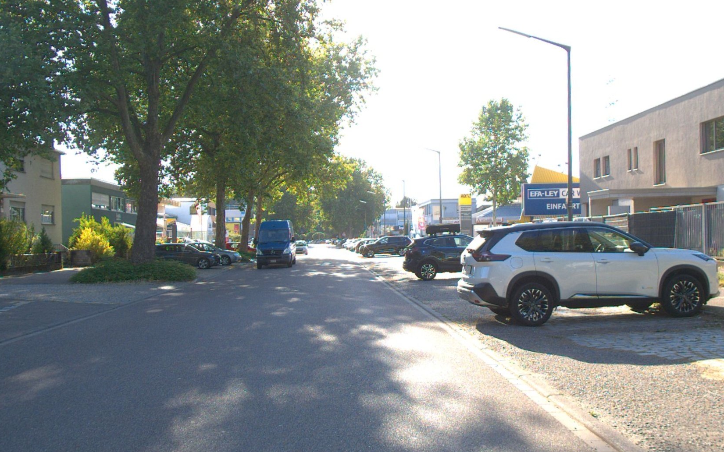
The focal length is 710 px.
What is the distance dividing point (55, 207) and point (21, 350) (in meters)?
46.2

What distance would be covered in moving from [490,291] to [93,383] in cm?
719

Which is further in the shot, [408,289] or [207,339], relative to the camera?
[408,289]

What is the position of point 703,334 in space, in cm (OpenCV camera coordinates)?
(472, 143, 989)

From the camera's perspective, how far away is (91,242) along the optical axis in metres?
46.1

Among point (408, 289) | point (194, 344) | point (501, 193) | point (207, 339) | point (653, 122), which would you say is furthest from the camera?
point (501, 193)

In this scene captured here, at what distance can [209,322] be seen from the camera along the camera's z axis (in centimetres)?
1208

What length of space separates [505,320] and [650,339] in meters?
3.40

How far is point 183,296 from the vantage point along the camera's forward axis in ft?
63.5

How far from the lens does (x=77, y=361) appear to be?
324 inches

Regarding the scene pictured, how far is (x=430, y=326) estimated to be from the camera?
1185 cm

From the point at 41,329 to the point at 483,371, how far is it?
26.5 feet

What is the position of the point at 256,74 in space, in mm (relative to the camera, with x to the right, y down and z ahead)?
(-4000, -5489, 26821)

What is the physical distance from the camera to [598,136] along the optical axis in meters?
47.0

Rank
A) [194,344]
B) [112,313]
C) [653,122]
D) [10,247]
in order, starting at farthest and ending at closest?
[653,122], [10,247], [112,313], [194,344]

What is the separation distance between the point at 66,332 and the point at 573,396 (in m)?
8.29

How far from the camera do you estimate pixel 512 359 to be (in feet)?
27.5

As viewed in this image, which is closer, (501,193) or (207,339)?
(207,339)

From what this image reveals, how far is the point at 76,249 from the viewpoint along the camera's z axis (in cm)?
4351

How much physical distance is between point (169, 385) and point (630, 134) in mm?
40089

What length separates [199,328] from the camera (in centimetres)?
1122

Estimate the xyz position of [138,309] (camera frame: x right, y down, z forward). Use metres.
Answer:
(-4.94, 1.76, 15.54)

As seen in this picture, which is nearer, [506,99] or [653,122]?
[653,122]
